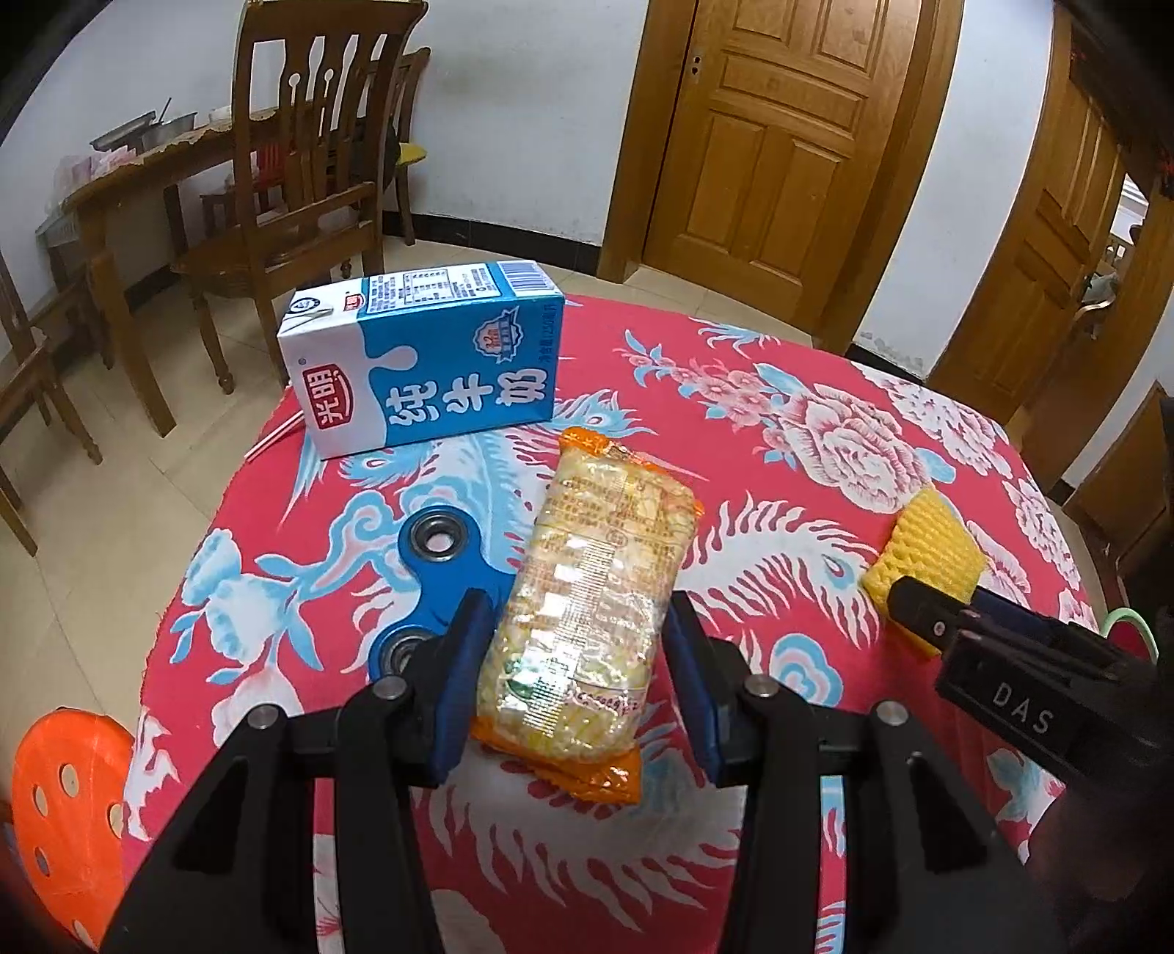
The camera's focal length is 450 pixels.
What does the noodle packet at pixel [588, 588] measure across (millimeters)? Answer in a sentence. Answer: Side to side, the width of the noodle packet at pixel [588, 588] is about 38 mm.
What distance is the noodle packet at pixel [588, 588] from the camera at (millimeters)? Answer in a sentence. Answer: The noodle packet at pixel [588, 588] has a depth from the camera of 110 mm.
